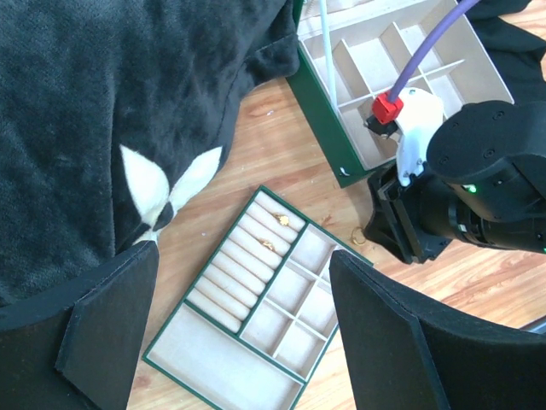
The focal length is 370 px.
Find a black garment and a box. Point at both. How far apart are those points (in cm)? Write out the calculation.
Black garment: pixel (515, 47), depth ~ 51.6 cm
Box: pixel (239, 345), depth ~ 38.6 cm
Difference across the image ~ 53.9 cm
Depth difference = 51.6 - 38.6 = 13.0 cm
Straight-line distance = sqrt(difference across the image**2 + depth difference**2) = sqrt(53.9**2 + 13.0**2) = 55.4 cm
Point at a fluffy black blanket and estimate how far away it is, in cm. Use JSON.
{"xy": [58, 102], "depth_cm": 21.4}
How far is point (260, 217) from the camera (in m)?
0.40
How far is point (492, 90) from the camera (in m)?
0.46
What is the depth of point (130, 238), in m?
0.28
